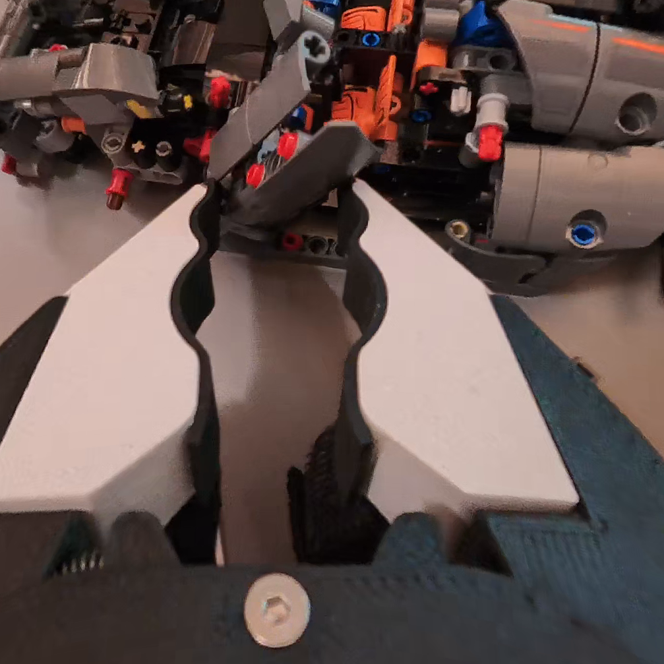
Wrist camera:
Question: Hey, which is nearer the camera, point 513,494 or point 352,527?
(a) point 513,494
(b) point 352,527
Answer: a

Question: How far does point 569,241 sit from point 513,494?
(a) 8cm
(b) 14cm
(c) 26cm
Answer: a

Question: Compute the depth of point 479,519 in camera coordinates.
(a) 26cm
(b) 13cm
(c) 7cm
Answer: c

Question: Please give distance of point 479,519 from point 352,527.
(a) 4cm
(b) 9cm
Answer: b

